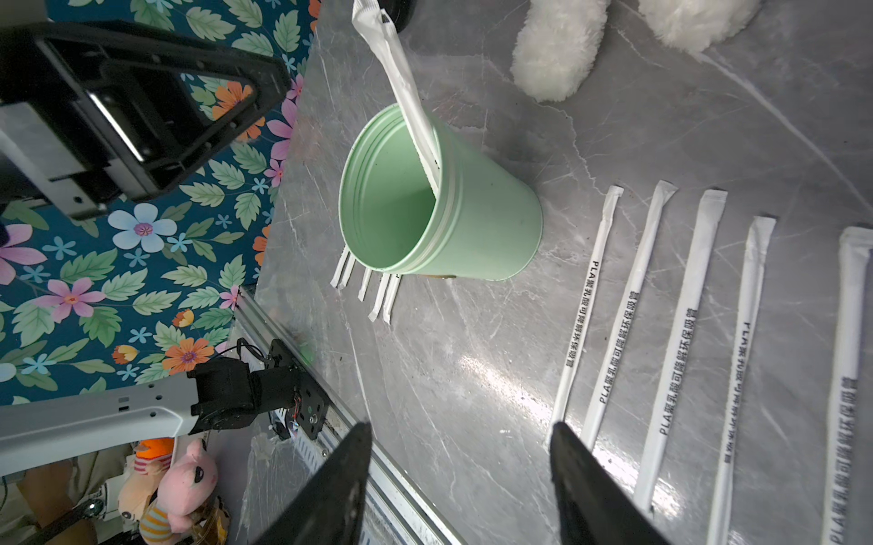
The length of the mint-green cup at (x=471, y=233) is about 18.1 centimeters.
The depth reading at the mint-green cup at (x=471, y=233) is 21.0 centimeters.
